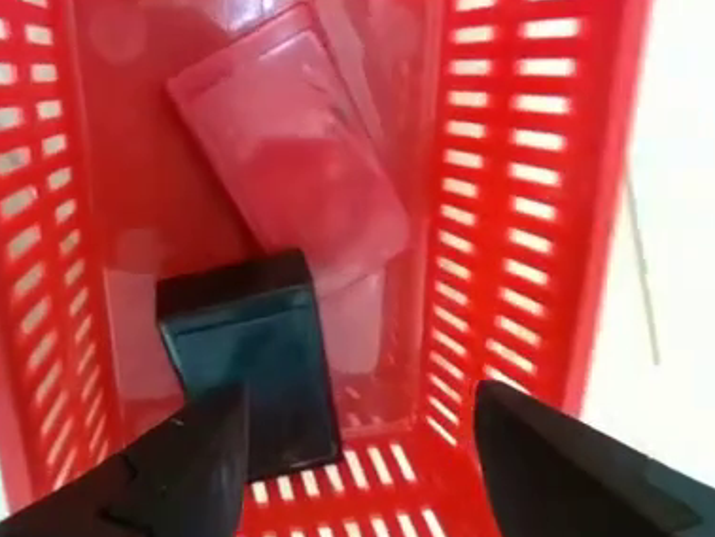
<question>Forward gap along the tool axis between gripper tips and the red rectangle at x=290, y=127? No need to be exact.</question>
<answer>5 centimetres</answer>
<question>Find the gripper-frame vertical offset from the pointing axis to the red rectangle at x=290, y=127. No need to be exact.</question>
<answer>up 4 centimetres</answer>
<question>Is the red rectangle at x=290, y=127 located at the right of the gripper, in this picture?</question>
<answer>no</answer>
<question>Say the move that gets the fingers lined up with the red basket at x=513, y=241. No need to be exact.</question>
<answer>right 4 centimetres, up 2 centimetres</answer>
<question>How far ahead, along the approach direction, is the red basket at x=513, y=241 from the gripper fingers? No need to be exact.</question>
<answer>4 centimetres</answer>
